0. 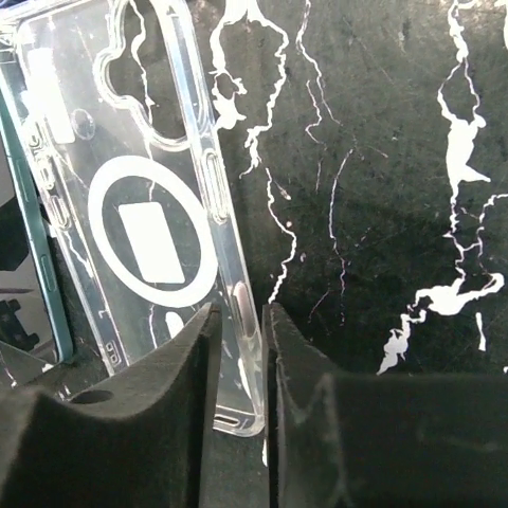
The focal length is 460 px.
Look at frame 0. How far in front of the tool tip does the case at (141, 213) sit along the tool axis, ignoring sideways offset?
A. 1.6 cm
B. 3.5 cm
B
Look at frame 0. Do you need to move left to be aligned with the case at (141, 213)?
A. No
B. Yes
B
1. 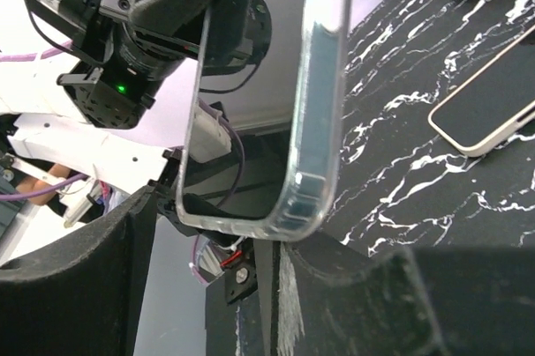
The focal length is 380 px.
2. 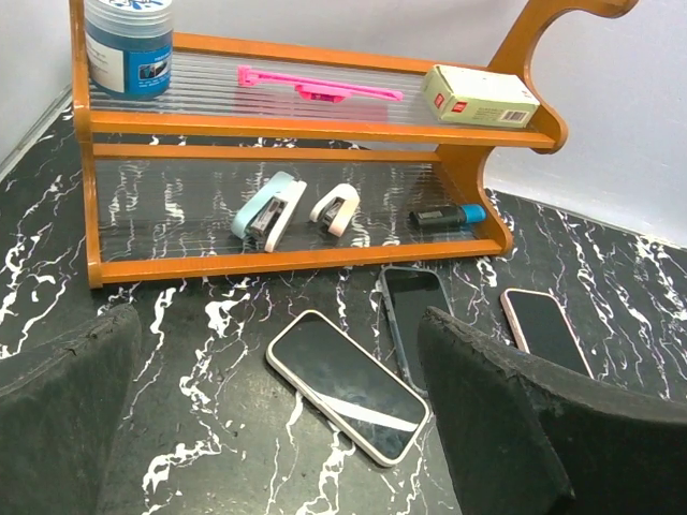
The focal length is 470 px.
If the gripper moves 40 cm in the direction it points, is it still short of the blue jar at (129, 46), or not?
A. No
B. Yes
A
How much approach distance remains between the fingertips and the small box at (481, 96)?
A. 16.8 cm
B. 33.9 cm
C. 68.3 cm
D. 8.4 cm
B
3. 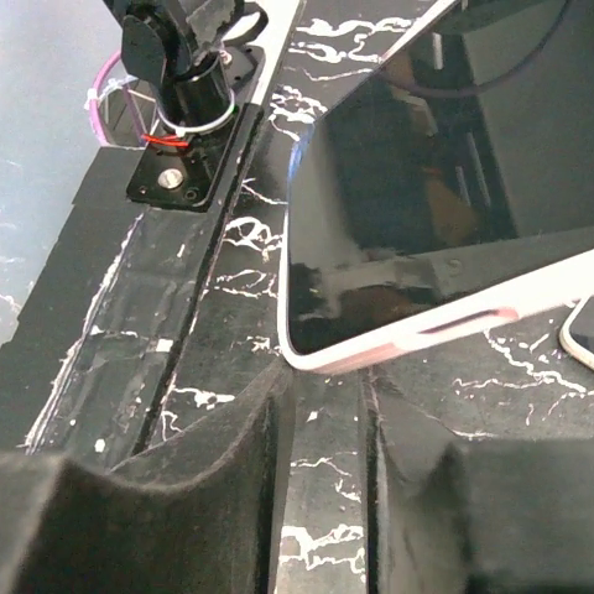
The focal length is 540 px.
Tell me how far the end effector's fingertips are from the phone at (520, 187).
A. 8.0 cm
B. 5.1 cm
A
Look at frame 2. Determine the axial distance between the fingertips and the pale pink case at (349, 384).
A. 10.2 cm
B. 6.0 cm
A
